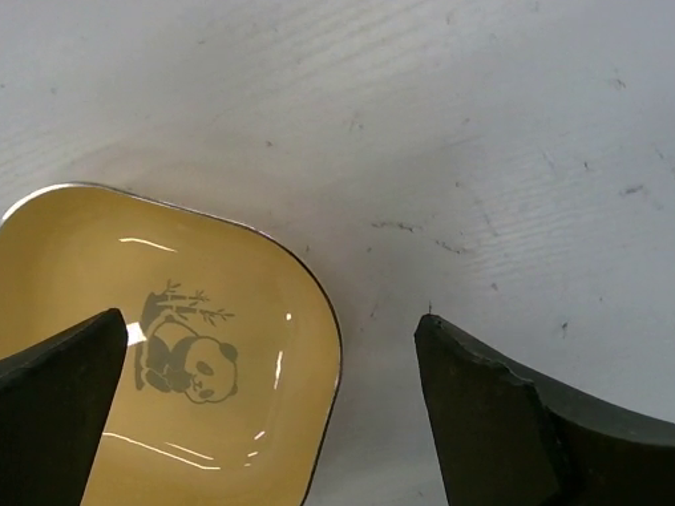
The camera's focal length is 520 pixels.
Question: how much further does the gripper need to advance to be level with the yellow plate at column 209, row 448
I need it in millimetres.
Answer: 6 millimetres

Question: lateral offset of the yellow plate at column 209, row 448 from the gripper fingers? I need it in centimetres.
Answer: 3.2 centimetres to the left

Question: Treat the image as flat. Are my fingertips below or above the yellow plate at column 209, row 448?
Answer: above

